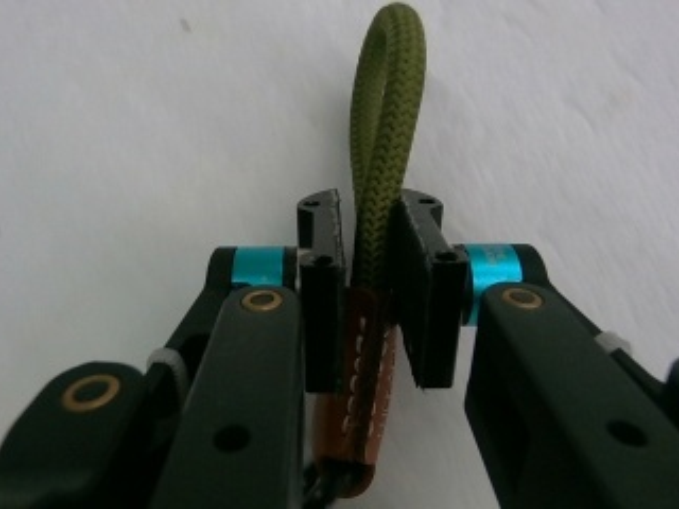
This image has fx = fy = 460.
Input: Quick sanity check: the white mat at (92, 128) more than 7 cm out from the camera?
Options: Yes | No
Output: Yes
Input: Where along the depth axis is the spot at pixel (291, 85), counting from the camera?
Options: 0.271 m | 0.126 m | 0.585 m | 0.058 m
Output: 0.126 m
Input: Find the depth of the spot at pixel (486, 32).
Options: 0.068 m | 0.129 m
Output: 0.129 m
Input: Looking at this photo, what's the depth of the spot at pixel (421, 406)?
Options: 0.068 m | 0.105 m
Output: 0.105 m
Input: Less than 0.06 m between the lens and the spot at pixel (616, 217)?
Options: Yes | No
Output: No
